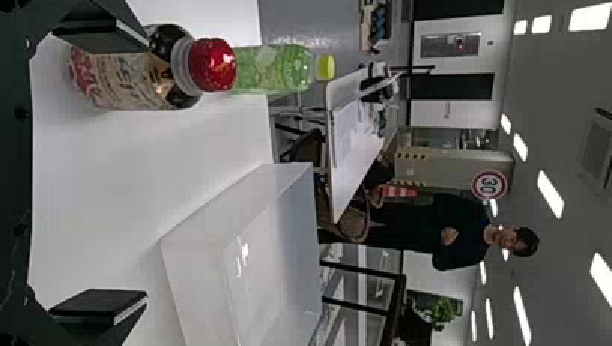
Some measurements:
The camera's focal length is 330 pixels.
the surface at (175, 315) distance from the bottle at (140, 71): 0.30 m.
depth at the bottle at (140, 71): 0.23 m.
camera range gap the surface at (480, 38) over the surface at (175, 315): 7.45 m.
measured distance the surface at (489, 107) to the surface at (490, 89): 0.47 m.
the surface at (448, 161) distance from viewpoint: 7.40 m.
the surface at (205, 97) ↔ the surface at (480, 38) distance: 9.19 m.
farther from camera (the surface at (74, 63) vs the surface at (205, 97)): The surface at (205, 97).
